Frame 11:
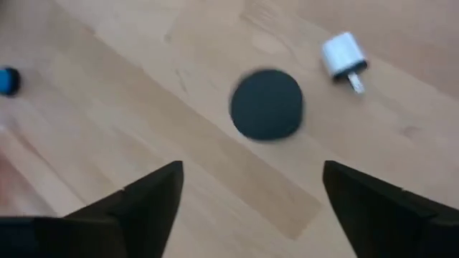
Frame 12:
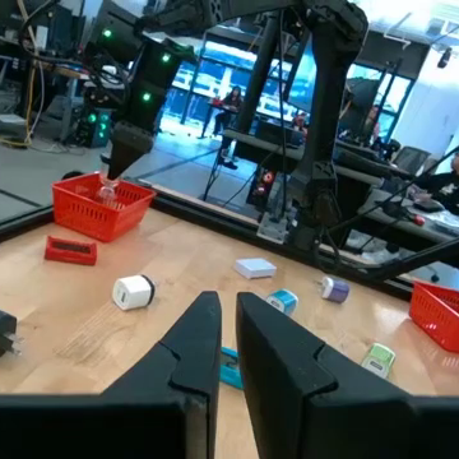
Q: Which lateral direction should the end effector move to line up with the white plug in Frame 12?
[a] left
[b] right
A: [a] left
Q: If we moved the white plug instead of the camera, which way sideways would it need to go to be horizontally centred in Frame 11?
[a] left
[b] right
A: [a] left
